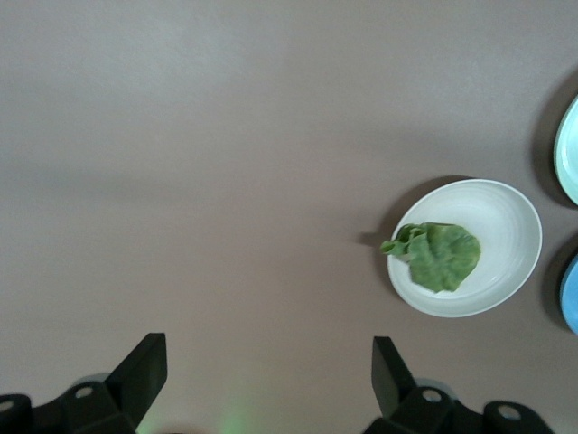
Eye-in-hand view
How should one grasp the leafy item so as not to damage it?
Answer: Gently, with minimal squeezing force
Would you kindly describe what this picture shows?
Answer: A robot's gripper is positioned over a smooth, pale surface on which a green leaf lies in a white dish, with two bluish objects partly visible at the right edge.
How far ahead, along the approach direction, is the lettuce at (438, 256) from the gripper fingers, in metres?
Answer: 0.303 m
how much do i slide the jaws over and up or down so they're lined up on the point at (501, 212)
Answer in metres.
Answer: right: 0.283 m; up: 0.047 m
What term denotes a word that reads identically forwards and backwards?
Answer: A palindrome
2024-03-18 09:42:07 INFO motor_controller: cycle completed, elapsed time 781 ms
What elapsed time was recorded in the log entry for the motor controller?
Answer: 781 ms
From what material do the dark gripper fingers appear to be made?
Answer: Black plastic or coated metal
